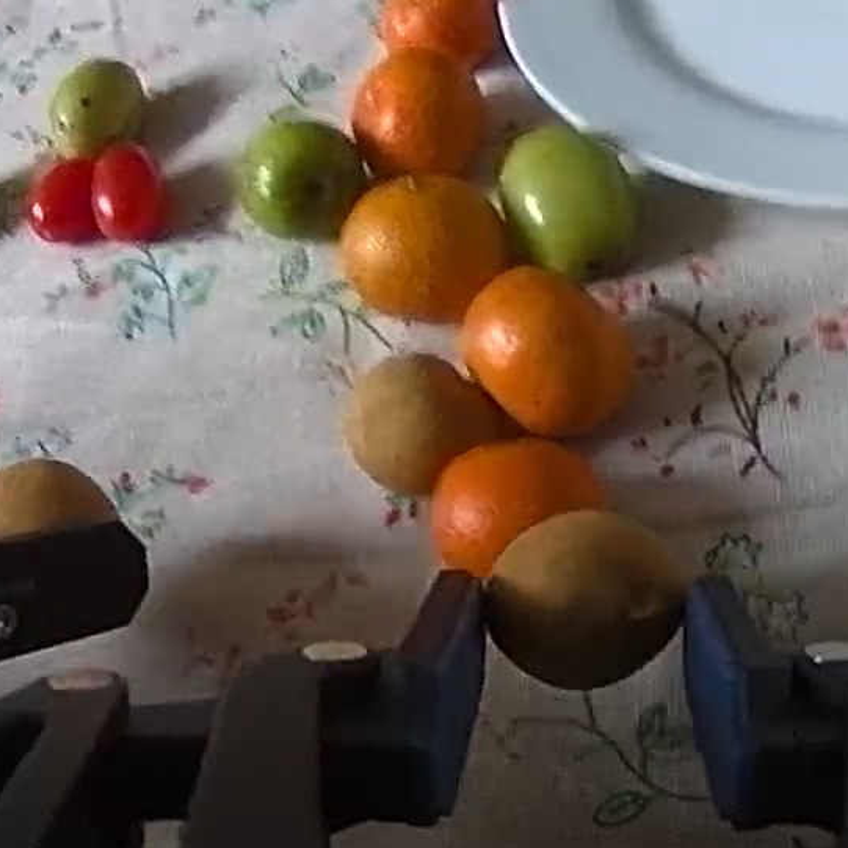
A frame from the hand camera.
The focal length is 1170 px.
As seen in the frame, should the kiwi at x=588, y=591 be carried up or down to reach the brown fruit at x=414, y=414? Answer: up
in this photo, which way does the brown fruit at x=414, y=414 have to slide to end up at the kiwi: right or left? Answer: right
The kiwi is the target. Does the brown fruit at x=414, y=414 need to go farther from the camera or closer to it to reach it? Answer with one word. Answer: closer
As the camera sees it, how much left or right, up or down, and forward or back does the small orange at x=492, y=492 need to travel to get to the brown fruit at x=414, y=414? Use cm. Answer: left: 1.5, up: 1.1 and forward: 1.8
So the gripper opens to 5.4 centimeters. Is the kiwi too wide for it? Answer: No.
